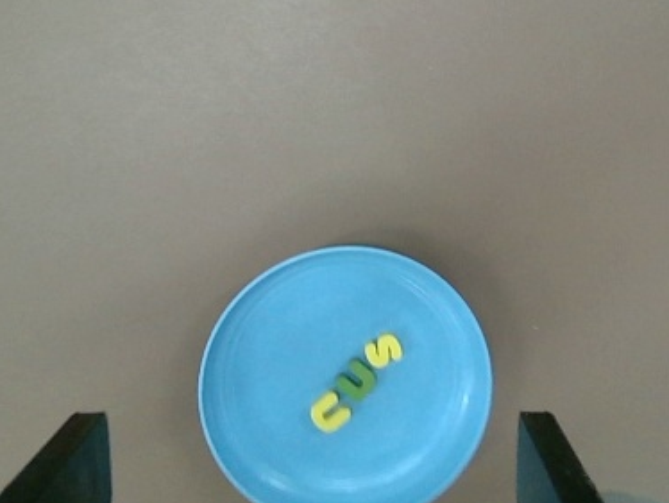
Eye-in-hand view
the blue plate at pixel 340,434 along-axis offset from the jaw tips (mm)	309
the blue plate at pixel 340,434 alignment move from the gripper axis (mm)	left: 3 / down: 154
